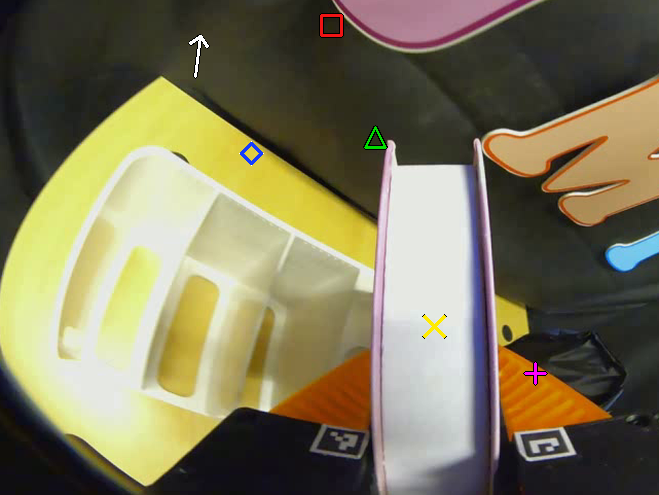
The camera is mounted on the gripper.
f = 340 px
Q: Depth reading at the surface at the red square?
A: 0.296 m
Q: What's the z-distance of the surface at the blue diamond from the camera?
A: 0.565 m
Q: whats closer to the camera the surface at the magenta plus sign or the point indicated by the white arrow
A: The surface at the magenta plus sign
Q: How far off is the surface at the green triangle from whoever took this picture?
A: 0.432 m
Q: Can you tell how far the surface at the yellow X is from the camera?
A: 0.097 m
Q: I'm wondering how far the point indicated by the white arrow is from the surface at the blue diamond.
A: 0.255 m
